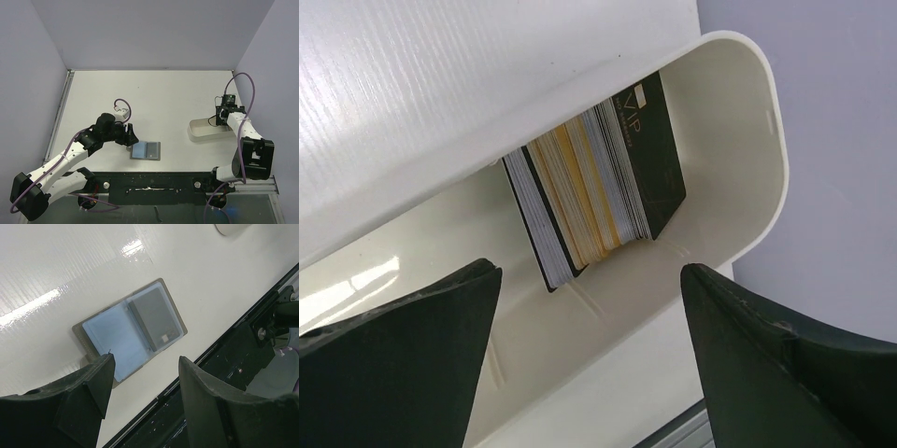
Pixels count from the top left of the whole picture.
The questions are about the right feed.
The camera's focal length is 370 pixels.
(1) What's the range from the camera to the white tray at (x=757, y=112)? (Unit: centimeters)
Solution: I'd estimate 18.2 centimeters.
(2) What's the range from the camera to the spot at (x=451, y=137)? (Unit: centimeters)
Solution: I'd estimate 18.0 centimeters.
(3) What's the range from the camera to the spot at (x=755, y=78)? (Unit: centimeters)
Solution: I'd estimate 17.2 centimeters.
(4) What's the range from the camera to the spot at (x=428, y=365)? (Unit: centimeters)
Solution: I'd estimate 8.5 centimeters.
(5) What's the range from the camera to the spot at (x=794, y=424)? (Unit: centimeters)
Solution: I'd estimate 6.9 centimeters.
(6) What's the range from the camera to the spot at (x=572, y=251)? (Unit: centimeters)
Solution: I'd estimate 20.2 centimeters.
